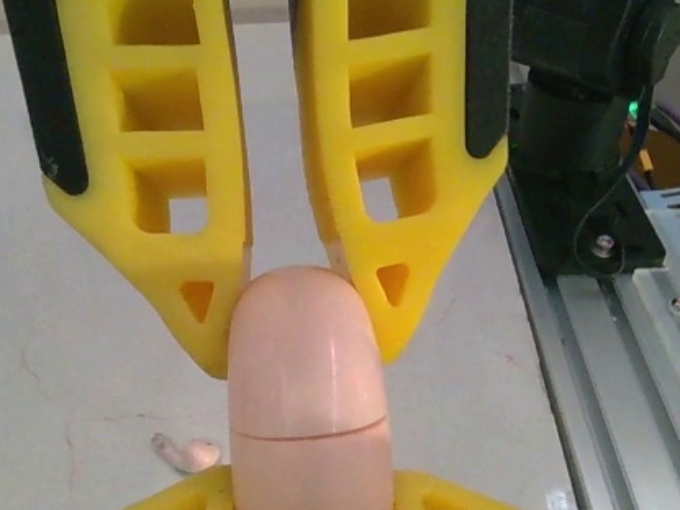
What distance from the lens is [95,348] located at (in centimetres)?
33.5

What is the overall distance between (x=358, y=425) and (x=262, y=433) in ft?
0.035

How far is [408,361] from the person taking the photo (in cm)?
32.6

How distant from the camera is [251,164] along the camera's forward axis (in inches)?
17.82

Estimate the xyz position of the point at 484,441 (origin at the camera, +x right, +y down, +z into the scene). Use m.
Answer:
(0.065, 0.084, 0.292)

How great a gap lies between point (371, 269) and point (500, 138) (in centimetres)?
2.5

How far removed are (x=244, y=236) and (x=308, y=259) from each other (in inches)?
11.63

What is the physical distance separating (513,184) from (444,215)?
345mm

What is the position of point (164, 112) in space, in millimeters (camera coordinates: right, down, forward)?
(-24, -20, 88)

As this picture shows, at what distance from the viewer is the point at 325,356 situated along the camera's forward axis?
0.242ft

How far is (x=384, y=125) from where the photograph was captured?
0.278ft

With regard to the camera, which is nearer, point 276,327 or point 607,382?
point 276,327

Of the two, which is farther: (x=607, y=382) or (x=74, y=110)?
(x=607, y=382)

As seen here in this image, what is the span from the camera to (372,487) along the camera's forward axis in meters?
0.071

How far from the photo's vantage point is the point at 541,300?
1.164ft

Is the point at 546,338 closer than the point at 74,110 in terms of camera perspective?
No

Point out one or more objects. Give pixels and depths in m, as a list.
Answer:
- pink earbud [185, 451]: 0.288 m
- pink case [305, 399]: 0.071 m

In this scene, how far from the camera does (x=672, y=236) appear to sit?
1.276 ft
